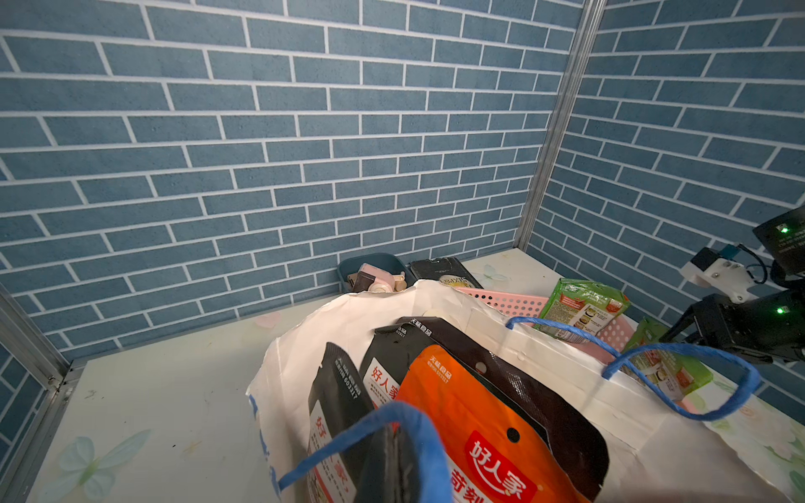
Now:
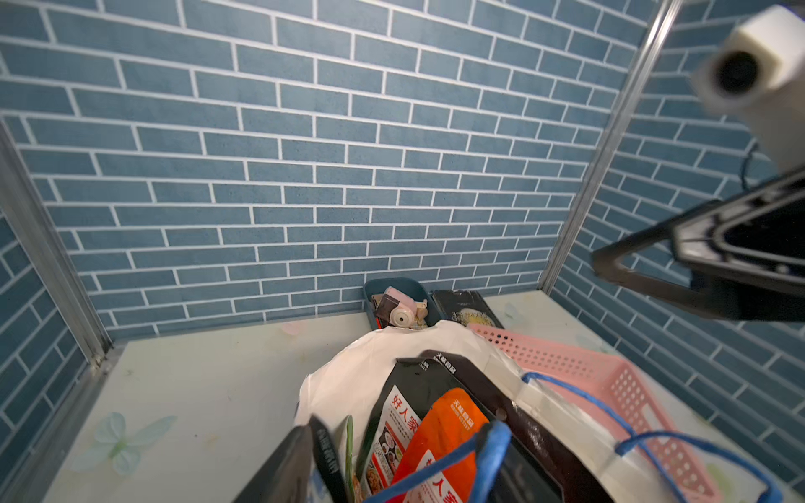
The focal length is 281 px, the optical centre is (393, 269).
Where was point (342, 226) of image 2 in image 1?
[305, 207]
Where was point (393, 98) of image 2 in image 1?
[339, 57]
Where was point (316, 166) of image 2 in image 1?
[265, 143]
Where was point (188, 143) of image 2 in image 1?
[112, 130]
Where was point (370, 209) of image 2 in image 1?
[332, 184]
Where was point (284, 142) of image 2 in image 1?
[225, 119]
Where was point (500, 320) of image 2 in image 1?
[479, 282]
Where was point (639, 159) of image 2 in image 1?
[600, 99]
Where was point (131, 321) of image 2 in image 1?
[87, 339]
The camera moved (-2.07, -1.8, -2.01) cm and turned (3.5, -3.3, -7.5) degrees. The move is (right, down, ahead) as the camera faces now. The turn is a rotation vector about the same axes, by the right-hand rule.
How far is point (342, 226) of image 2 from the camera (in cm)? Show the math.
In image 1: (305, 207)
Lens distortion: small
Corrected for the turn = (305, 207) rotated by (-3.5, 3.3, 7.5) degrees = (331, 216)
Shift in x = 331 - 342 = -11 px
Pixels from centre = 331 - 393 = -62 px
Depth = (focal length * move right - pixels from centre * move ahead) / shift = (281 * (-2.07) - (-62) * (-2.01)) / (-11) = (-581.67 - 124.62) / (-11) = -706.29 / (-11) = 64.2 cm
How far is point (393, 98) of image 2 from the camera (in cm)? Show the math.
In image 1: (339, 57)
Lens distortion: small, but non-square pixels can throw off triangulation
Estimated depth: about 53.7 cm
